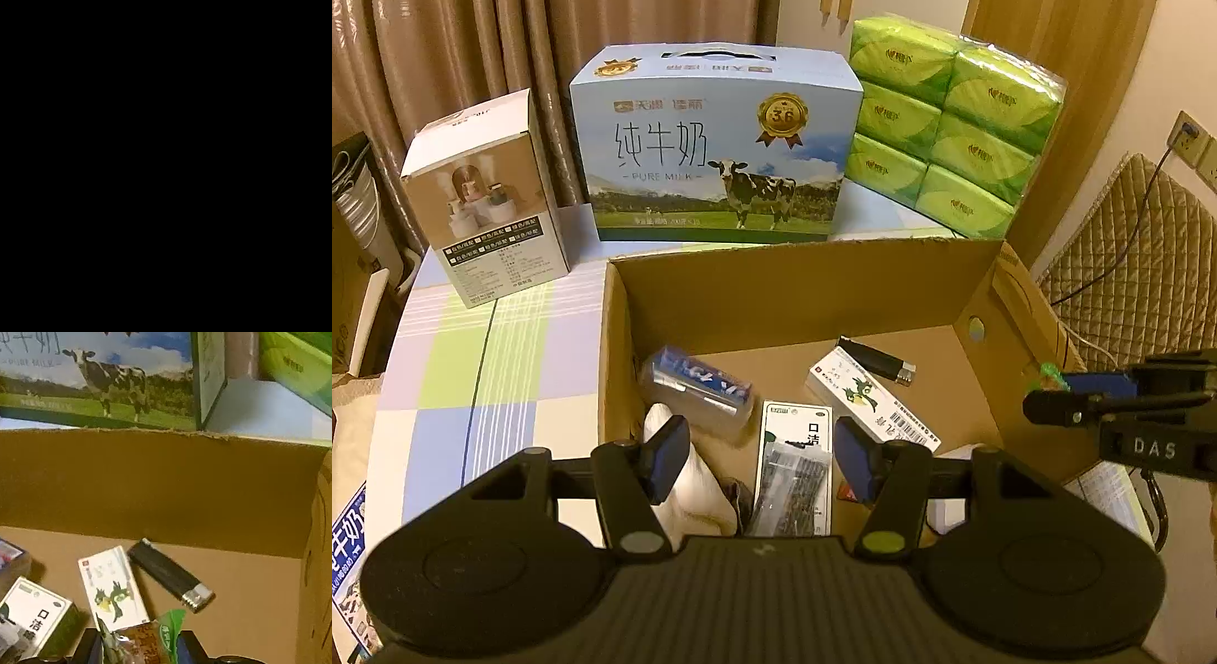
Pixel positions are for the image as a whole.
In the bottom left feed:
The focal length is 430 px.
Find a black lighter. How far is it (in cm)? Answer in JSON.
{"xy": [168, 573], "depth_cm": 34.4}
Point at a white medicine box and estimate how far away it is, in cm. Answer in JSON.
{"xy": [111, 585], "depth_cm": 32.7}
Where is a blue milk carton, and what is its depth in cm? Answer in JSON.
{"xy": [93, 336], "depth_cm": 37.5}
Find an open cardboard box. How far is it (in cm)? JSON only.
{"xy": [116, 468], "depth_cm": 30.5}
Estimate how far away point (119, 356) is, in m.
0.385
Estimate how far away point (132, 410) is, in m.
0.437
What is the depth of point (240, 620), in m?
0.324
